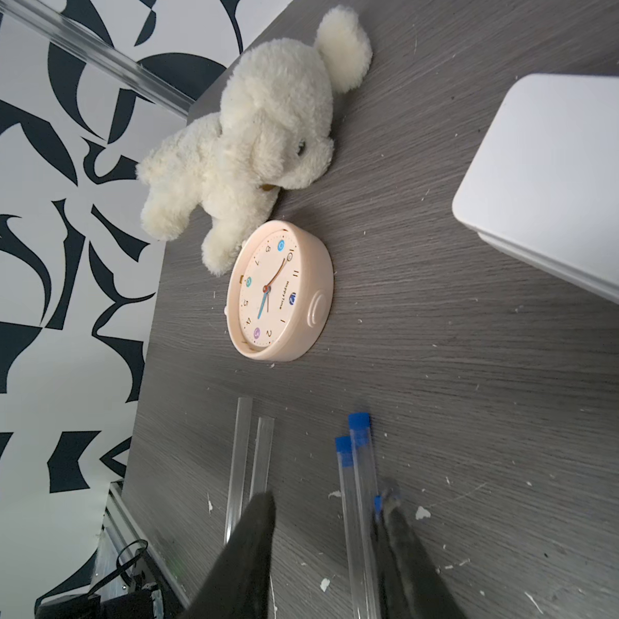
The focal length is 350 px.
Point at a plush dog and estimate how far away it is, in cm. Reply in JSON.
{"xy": [254, 149], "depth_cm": 27.4}
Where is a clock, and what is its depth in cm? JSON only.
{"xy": [281, 282], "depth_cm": 30.8}
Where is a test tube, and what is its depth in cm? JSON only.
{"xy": [343, 443], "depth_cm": 25.0}
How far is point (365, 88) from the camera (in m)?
0.32
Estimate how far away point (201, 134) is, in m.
0.33
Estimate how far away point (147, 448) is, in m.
0.56
